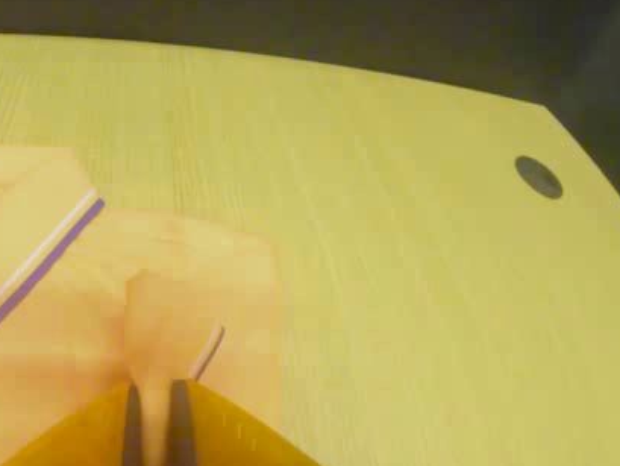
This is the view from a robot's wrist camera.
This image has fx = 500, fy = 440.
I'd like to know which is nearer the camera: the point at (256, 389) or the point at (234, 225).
point at (256, 389)
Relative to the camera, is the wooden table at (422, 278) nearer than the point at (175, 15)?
Yes
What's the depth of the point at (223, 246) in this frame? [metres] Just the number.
0.232
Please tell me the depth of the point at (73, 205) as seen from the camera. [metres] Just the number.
0.213
